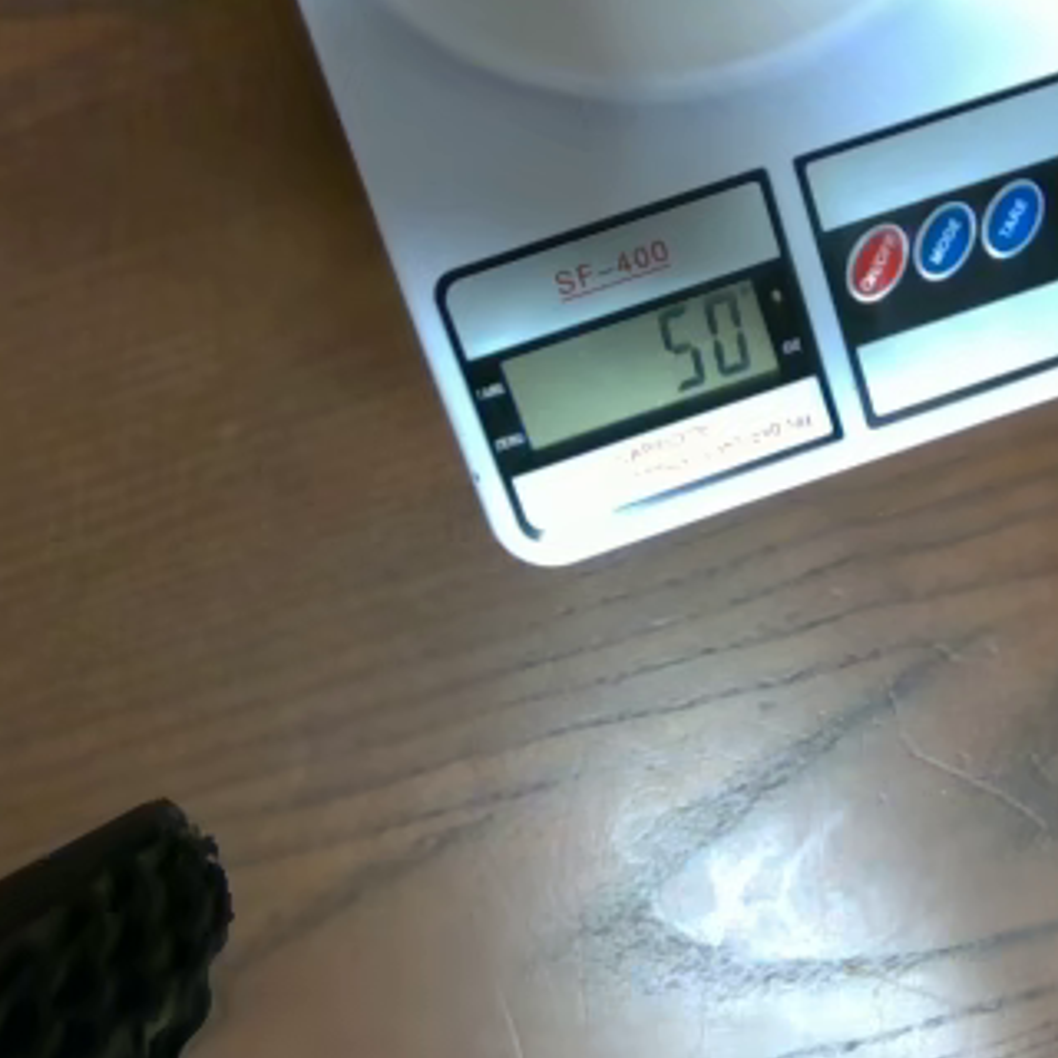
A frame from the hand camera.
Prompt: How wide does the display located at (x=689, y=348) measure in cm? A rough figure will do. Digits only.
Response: 2

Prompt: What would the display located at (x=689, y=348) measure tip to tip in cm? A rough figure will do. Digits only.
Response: 5

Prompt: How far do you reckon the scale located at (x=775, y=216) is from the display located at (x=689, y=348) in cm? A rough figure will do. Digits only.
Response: 3

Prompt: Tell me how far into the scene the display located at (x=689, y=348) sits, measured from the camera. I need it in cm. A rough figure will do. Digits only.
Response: 21

